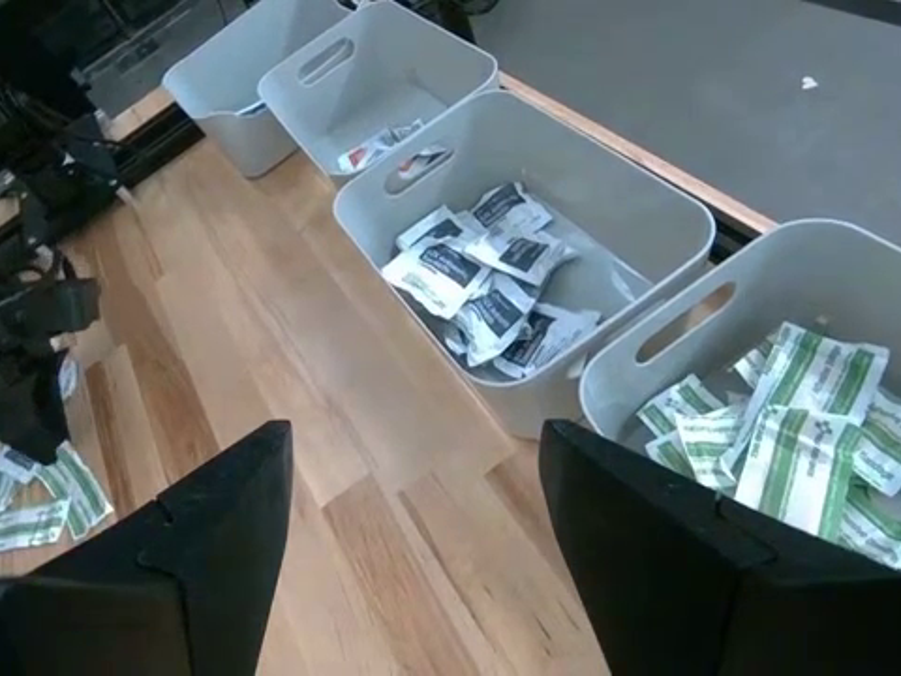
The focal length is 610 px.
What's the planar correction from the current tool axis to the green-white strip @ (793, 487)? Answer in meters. right by 0.156 / down by 0.083
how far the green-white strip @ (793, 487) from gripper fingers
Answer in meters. 0.206
